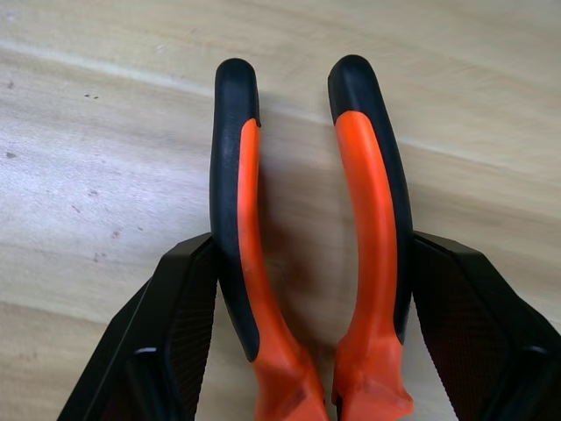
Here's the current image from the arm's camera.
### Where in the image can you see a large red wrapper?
can't see any large red wrapper

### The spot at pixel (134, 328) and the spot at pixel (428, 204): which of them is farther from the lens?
spot at pixel (428, 204)

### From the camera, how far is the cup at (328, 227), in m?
not in this picture

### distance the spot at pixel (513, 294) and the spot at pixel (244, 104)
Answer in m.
0.07

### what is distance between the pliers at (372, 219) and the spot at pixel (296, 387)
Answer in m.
0.05

